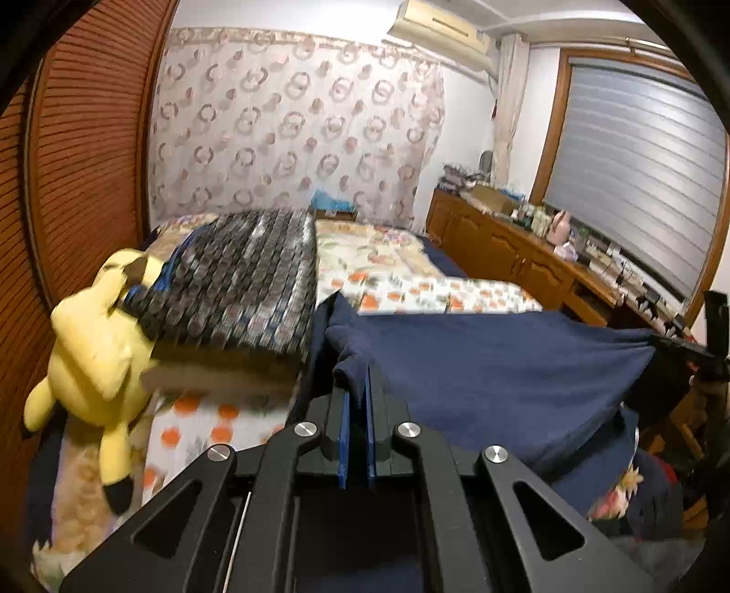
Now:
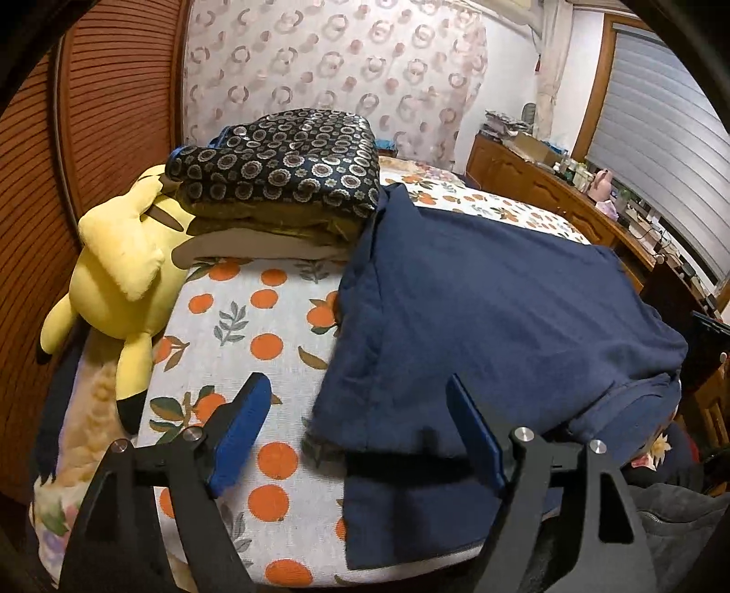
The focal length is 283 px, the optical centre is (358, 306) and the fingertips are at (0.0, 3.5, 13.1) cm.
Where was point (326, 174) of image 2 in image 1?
[261, 329]
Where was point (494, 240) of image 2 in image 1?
[441, 334]
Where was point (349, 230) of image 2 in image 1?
[287, 372]
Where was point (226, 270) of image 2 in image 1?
[188, 404]
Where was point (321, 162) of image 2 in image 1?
[258, 311]
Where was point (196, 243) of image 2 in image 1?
[159, 373]
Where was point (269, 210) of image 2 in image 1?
[217, 356]
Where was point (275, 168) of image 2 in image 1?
[216, 325]
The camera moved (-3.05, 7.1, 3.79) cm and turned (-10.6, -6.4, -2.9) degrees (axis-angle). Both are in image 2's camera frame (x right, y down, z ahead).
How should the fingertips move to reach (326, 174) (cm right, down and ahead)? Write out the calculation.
In image 1: (261, 329)
Lens distortion: too large to triangulate
Estimated depth ≈ 19.4 cm
Right of the camera ≈ -2.3 cm
Down from the camera ≈ -9.9 cm
From the fingertips = (right, down, depth) - fingertips = (-2.3, -9.9, 19.4) - (0.0, 3.5, 13.1) = (-2.3, -13.4, 6.3) cm
Between the fingers? no
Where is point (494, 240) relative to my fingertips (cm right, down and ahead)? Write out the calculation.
In image 1: (441, 334)
Lens distortion: too large to triangulate
Estimated depth ≈ 30.2 cm
Right of the camera ≈ 16.2 cm
Down from the camera ≈ -7.9 cm
From the fingertips = (right, down, depth) - fingertips = (16.2, -7.9, 30.2) - (0.0, 3.5, 13.1) = (16.2, -11.4, 17.1) cm
Between the fingers? no
